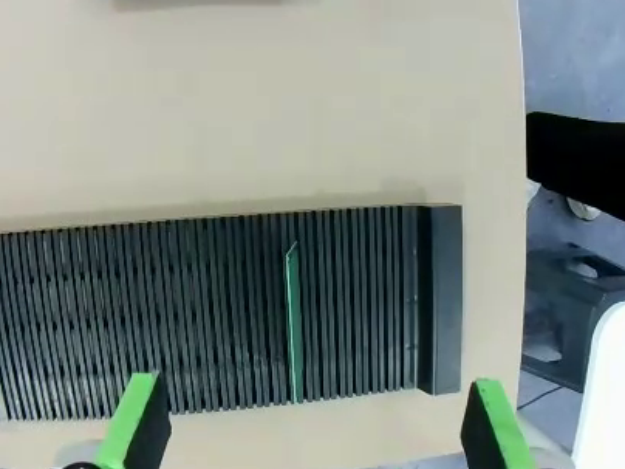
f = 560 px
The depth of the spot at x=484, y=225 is 53.7 cm.
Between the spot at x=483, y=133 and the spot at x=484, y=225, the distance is 9.1 cm.
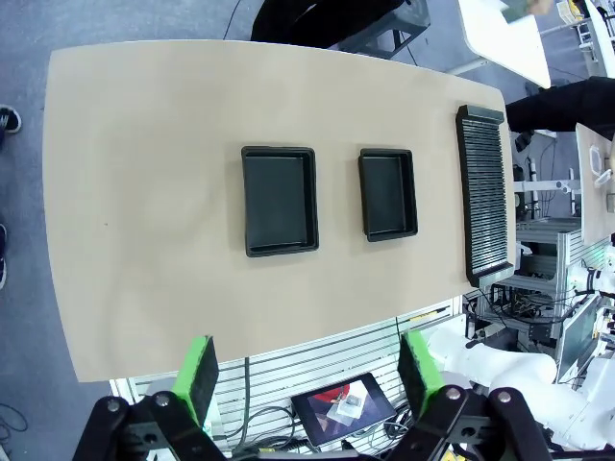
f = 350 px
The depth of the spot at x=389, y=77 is 72.7 cm.
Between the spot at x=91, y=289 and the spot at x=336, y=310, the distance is 47.5 cm.
